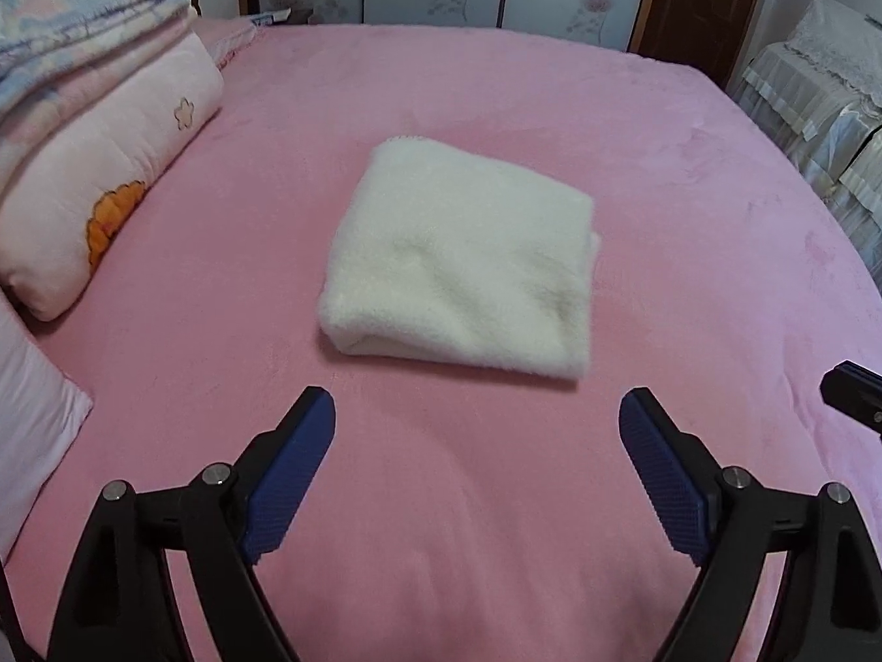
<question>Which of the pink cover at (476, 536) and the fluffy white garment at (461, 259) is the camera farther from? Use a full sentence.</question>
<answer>Of the pink cover at (476, 536) and the fluffy white garment at (461, 259), the one sitting further away is the fluffy white garment.</answer>
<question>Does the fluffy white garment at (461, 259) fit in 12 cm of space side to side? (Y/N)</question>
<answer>N.</answer>
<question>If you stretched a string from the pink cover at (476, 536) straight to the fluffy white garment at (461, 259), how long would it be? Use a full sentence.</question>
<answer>The 3D distance between the pink cover at (476, 536) and the fluffy white garment at (461, 259) comes to 26 cm.</answer>
